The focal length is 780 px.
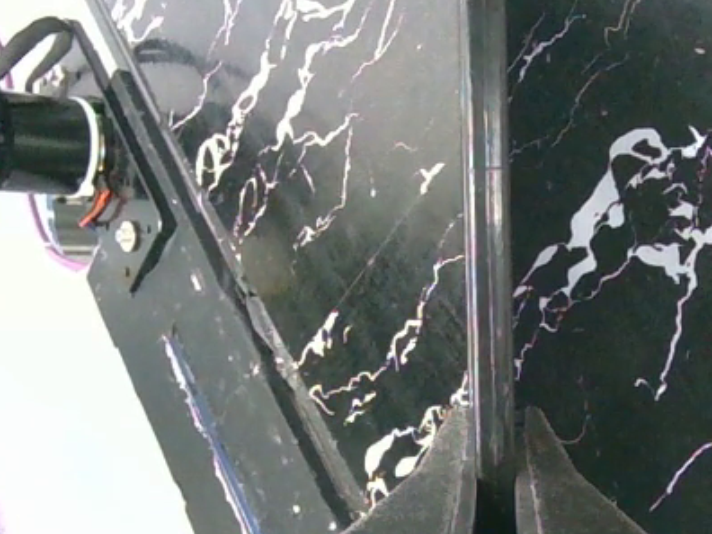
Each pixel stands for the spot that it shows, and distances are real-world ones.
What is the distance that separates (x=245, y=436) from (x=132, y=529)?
0.539 ft

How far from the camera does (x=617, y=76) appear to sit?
0.260m

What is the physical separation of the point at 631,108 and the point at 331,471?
0.748ft

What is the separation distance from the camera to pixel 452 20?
32.0 cm

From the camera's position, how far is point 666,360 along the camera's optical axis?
0.805ft

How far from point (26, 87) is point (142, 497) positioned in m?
0.307

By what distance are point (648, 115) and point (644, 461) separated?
11.7 cm

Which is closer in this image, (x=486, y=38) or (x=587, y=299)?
(x=486, y=38)

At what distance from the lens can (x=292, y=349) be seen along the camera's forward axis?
0.408 metres

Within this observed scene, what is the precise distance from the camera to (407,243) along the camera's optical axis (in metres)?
0.341

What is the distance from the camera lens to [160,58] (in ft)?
1.651

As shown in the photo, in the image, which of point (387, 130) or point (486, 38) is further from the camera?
point (387, 130)

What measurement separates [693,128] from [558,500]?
0.606 feet

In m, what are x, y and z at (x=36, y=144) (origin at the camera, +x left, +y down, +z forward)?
(0.186, -0.072, 0.515)

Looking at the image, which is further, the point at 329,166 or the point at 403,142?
the point at 329,166

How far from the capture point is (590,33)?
268mm

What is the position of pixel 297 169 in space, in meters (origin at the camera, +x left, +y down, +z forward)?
(0.027, -0.047, 0.401)

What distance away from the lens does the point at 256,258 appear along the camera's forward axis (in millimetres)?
431

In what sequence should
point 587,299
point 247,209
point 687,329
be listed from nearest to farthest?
point 687,329 < point 587,299 < point 247,209

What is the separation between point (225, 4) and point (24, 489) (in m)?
0.467

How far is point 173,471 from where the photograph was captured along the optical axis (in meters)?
0.504

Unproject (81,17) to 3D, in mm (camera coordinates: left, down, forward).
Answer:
(181, -168, 586)

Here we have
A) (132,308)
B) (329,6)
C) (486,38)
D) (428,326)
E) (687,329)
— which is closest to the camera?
(486,38)
